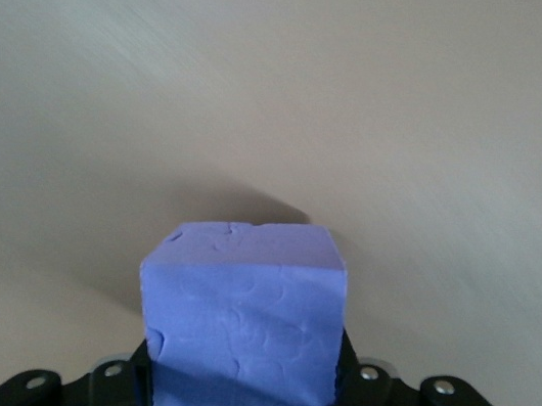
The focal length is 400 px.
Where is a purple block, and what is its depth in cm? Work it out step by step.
Location: (244, 300)
Opposite edges: (146, 329), (342, 329)
Span in pixels = 342 - 146 = 196 px
Actual span ≈ 5.8 cm
Distance from the camera = focal length · actual span / span in pixels = 400 · 5.8 / 196 = 11.8 cm
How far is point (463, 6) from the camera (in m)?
0.169
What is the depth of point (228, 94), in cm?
17.2
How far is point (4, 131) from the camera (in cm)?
17.3
